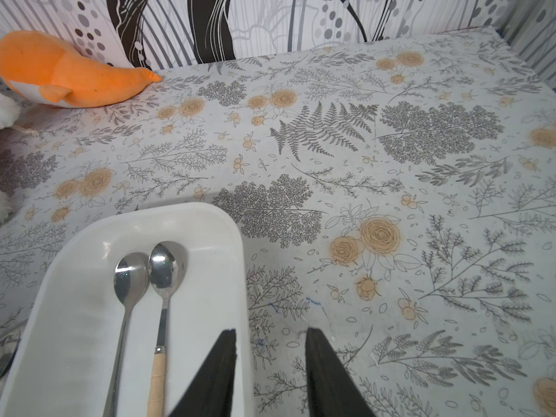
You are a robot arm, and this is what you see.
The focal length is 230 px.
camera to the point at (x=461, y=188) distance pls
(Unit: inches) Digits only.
10.3
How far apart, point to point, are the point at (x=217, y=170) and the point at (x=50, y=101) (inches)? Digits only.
11.4
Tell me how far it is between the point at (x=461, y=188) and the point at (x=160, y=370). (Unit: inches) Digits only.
13.4
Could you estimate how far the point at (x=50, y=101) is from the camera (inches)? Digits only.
13.5
